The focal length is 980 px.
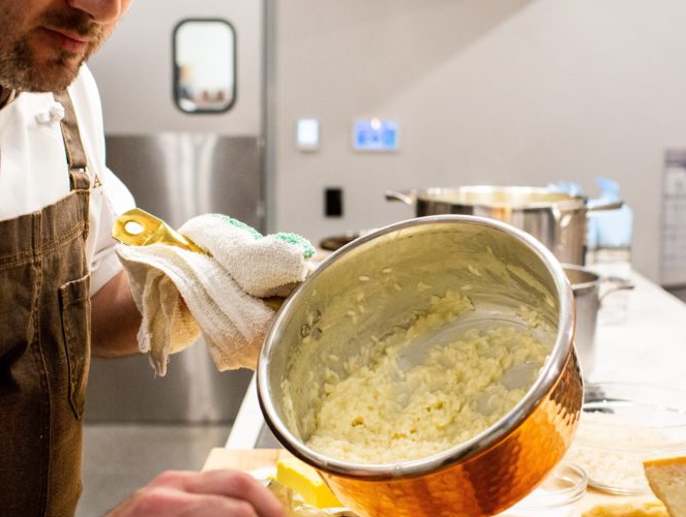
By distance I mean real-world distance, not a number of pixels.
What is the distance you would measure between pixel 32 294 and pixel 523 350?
2.23 ft

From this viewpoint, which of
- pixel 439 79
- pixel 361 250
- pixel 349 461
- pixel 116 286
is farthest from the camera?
pixel 439 79

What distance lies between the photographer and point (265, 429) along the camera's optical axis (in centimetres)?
202

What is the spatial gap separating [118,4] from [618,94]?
3.83 metres

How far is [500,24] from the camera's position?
4.67 m

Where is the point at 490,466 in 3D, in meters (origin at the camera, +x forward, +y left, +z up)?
(1.01, -0.15, -0.21)

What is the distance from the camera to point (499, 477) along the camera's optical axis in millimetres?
1025

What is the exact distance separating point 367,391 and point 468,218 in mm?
262

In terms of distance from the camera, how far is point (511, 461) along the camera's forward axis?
102 cm

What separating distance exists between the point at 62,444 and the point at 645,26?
3.96m

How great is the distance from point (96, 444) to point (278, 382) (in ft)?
12.0

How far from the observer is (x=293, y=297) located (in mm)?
1254

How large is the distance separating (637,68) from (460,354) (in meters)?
3.76

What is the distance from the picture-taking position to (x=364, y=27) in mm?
4640

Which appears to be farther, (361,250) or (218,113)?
(218,113)

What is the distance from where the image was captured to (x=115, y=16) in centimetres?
129

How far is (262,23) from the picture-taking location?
4.67 m

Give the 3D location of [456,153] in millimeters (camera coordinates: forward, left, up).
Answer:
(4750, -549, 507)

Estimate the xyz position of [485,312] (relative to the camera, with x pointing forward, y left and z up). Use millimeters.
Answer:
(1343, -196, -75)

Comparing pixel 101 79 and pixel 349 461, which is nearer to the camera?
pixel 349 461

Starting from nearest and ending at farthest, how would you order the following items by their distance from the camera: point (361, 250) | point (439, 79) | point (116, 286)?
point (361, 250) → point (116, 286) → point (439, 79)

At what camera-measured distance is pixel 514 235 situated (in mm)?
1199
